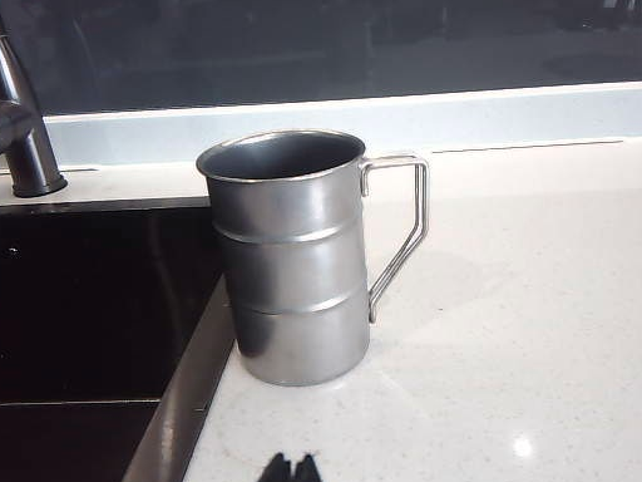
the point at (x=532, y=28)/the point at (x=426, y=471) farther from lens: the point at (x=532, y=28)
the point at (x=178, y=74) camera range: 59.4 centimetres
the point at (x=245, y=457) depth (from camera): 23.5 centimetres
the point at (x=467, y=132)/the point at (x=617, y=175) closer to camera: the point at (x=617, y=175)
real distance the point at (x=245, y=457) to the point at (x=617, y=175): 41.1 centimetres
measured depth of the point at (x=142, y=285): 49.8 centimetres
